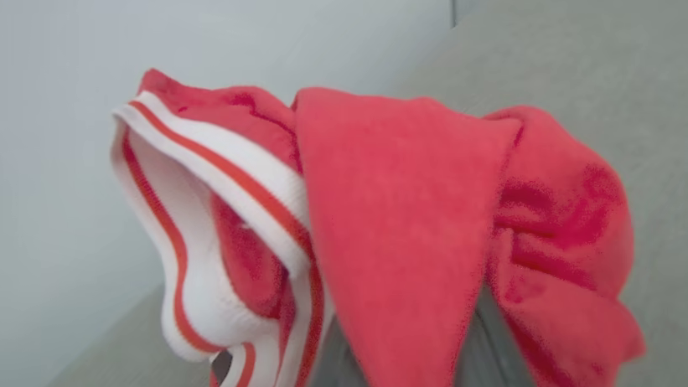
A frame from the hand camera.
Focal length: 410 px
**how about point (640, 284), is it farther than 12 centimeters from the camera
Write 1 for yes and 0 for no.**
1

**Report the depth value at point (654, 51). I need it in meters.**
0.326 meters

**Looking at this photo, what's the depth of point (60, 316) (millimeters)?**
405 millimeters

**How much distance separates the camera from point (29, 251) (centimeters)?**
35.6 centimeters

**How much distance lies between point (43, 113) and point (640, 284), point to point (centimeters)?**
39.2 centimeters

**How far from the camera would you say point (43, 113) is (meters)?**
0.307 meters

